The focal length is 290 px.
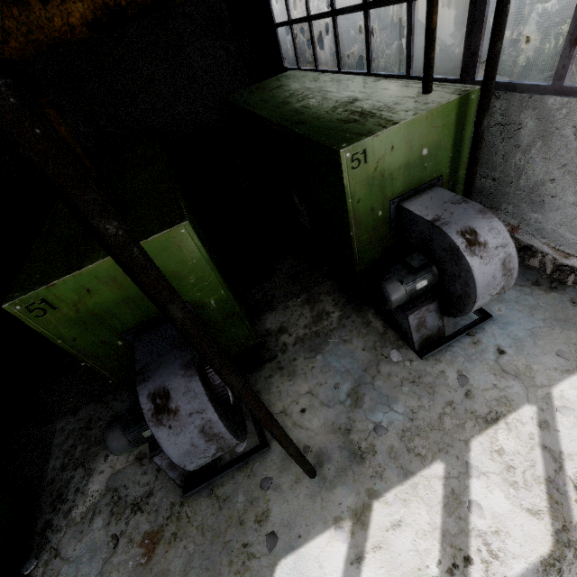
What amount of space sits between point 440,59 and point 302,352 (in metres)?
16.1

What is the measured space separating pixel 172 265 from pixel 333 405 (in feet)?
9.97

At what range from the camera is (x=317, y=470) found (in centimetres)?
383

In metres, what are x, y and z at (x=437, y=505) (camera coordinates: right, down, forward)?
(1.70, 2.47, 3.28)

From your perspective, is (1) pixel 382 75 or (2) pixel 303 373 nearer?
(2) pixel 303 373

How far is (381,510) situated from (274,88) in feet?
26.7

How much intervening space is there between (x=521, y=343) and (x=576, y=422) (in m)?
1.12

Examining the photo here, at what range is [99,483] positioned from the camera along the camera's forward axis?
4465 millimetres

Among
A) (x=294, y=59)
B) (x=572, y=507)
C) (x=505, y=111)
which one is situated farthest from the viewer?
(x=294, y=59)

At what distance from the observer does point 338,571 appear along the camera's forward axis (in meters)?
3.13

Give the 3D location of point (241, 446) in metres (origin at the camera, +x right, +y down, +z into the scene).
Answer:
(-0.70, 2.33, 4.25)

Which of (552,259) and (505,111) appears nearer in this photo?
(505,111)

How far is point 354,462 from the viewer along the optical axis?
12.4 ft

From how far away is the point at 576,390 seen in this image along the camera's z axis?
3688 millimetres

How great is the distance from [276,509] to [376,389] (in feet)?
6.80

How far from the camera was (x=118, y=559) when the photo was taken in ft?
12.2

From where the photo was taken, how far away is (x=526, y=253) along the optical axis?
5125 mm

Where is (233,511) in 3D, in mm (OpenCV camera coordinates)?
(-722, 2906, 3758)

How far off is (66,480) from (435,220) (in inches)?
268

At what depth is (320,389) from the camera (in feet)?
15.0

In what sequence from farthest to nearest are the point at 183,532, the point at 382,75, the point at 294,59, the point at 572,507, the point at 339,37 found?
the point at 294,59 > the point at 339,37 > the point at 382,75 > the point at 183,532 > the point at 572,507

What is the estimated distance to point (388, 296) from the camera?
393cm

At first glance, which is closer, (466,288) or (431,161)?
(466,288)
